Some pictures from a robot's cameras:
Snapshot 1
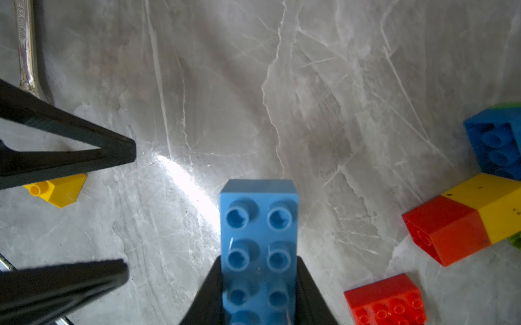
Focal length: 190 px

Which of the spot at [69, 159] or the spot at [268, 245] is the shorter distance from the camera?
the spot at [268, 245]
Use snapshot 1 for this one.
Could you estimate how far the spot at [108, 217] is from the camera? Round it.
about 7 inches
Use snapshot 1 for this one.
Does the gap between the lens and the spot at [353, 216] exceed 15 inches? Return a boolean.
false
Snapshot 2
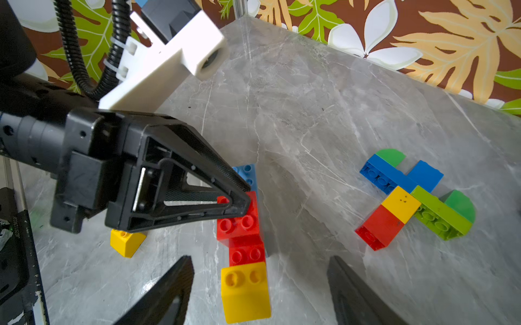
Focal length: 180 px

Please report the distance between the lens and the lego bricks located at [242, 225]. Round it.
about 5 inches
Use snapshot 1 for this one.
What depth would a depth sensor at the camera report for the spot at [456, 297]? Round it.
about 8 inches
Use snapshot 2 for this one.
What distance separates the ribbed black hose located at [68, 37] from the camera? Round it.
about 5 inches
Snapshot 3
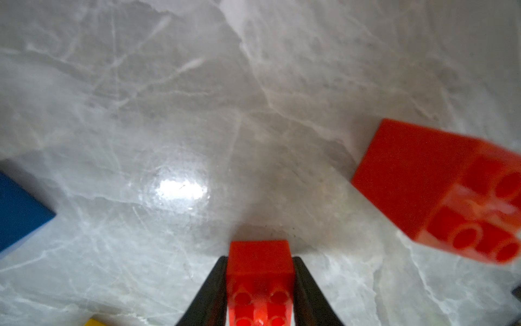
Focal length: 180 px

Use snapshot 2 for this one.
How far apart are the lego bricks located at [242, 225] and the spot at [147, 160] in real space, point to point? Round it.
about 3 inches
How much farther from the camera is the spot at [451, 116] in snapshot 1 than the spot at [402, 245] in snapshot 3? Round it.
2 inches
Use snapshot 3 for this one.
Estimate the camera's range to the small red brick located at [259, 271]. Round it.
about 3 inches
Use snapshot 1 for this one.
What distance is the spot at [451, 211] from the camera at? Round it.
about 6 inches
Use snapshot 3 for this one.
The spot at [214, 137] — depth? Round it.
about 3 inches
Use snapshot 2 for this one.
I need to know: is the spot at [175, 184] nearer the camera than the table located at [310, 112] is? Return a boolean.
true
